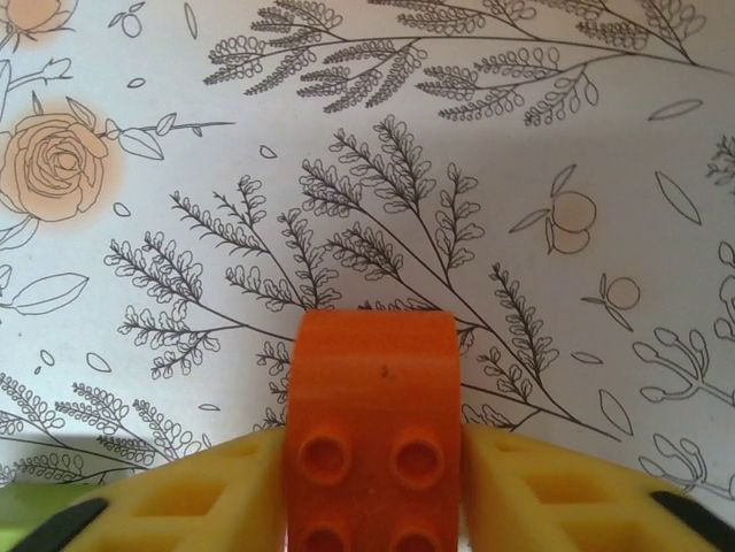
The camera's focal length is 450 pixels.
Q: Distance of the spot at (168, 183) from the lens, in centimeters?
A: 10.4cm from the camera.
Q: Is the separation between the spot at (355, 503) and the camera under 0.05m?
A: no
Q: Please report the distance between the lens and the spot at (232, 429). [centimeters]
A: 10.4cm from the camera.
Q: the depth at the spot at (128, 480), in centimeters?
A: It's about 6.9cm away.
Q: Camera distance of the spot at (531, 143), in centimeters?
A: Approximately 9.7cm.
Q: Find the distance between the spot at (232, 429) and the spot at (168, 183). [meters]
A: Just about 0.059m.
